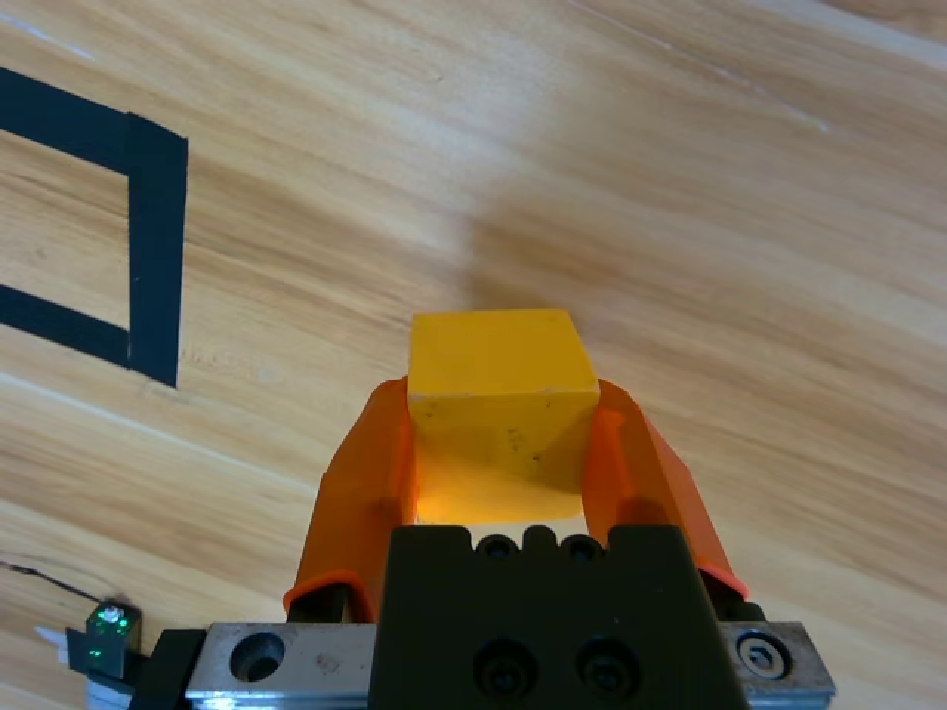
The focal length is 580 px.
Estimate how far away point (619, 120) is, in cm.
15.3
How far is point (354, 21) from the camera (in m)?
0.151
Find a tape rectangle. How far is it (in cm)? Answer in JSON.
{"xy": [148, 252], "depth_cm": 20.0}
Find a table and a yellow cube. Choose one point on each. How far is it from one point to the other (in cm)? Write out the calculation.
Table: at (710, 222), depth: about 16.3 cm
Yellow cube: at (500, 392), depth: about 12.3 cm
Difference across the image: about 7.7 cm
Depth difference = 16.3 - 12.3 = 4.0 cm
Total distance = sqrt(difference across the image^2 + depth difference^2) = sqrt(7.7^2 + 4.0^2) = 8.7 cm
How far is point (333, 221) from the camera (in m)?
0.182
